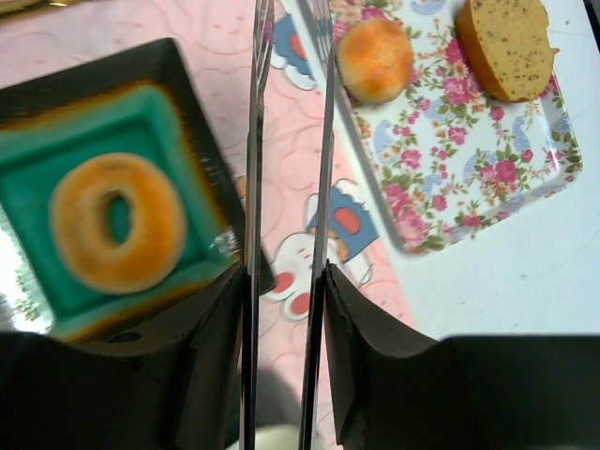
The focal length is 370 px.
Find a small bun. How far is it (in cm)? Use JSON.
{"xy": [376, 55], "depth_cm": 28.9}
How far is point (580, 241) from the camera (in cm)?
38.8
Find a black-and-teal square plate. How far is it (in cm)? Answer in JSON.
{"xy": [129, 100], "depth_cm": 27.4}
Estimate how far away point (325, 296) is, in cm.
12.9
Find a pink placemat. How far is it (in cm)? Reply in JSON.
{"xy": [211, 30], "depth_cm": 29.9}
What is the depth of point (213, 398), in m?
0.093
